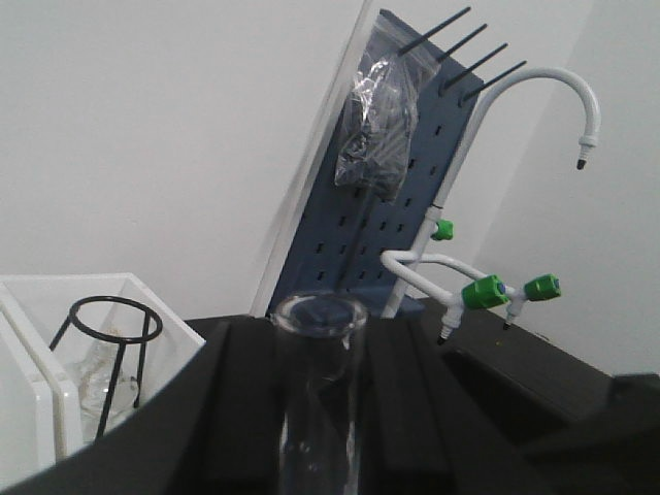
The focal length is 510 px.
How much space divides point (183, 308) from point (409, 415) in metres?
0.740

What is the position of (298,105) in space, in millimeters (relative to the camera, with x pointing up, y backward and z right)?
(181, -760, -27)

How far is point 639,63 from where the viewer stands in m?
1.241

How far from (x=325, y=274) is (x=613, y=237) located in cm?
78.6

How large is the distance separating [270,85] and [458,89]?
440mm

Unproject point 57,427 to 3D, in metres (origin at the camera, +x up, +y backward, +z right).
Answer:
(-0.144, -0.370, -0.186)

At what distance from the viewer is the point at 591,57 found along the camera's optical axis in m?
1.315

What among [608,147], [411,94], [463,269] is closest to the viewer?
[411,94]

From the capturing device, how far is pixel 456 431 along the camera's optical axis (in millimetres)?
76

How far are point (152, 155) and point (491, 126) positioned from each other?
0.898 metres

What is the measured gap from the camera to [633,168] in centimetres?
124.7

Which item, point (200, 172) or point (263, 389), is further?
point (200, 172)

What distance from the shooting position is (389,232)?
1.037 m

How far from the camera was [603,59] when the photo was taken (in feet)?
4.247

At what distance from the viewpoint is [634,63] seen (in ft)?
4.095

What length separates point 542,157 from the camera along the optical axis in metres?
1.400

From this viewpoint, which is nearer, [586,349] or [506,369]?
[506,369]

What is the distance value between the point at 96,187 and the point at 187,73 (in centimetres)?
17.1

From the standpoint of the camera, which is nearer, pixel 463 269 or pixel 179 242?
pixel 179 242

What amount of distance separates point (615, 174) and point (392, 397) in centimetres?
140.5

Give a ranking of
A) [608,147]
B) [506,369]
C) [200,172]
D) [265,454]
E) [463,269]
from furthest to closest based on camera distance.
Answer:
[608,147]
[506,369]
[463,269]
[200,172]
[265,454]

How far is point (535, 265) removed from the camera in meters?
1.398

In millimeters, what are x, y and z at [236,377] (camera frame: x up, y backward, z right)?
(-28, -93, -15)
